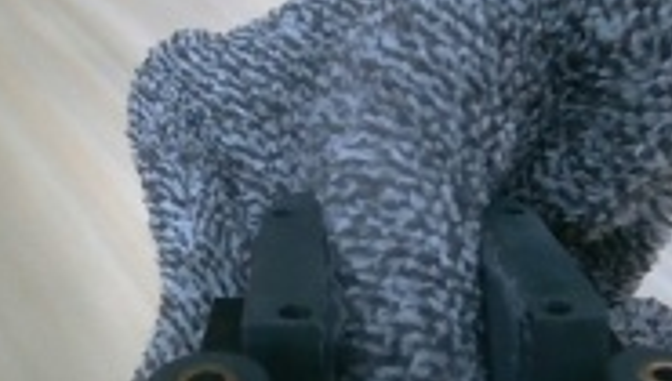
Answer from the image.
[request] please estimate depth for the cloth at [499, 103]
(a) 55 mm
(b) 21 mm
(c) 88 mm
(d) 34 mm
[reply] (c) 88 mm
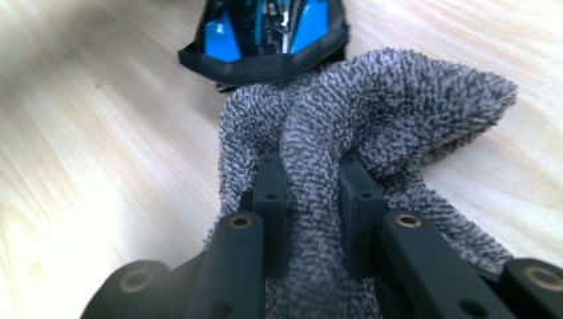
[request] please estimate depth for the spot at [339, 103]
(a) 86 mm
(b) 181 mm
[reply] (a) 86 mm
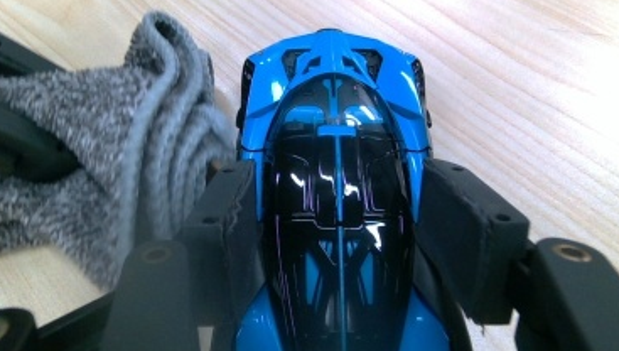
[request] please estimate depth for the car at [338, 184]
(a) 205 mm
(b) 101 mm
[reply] (b) 101 mm
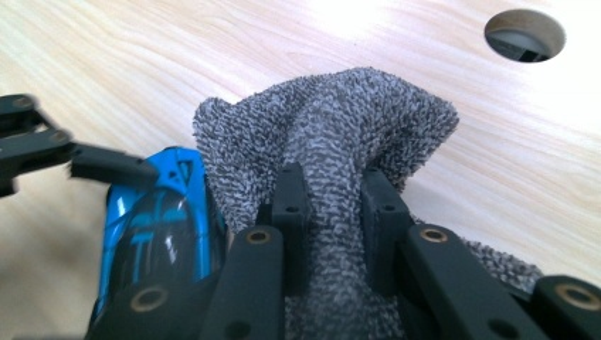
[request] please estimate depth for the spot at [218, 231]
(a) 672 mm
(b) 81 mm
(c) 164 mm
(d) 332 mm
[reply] (c) 164 mm
